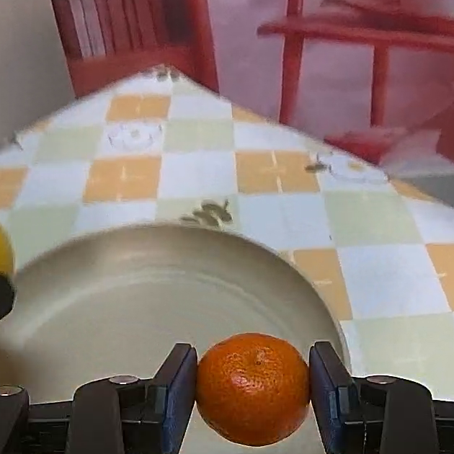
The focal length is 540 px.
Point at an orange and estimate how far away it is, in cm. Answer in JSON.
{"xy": [251, 379], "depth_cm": 13.5}
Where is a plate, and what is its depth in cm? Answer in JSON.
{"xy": [103, 304], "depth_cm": 28.4}
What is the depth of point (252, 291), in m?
0.279
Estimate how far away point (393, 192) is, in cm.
36.2
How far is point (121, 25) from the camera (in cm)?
67.1
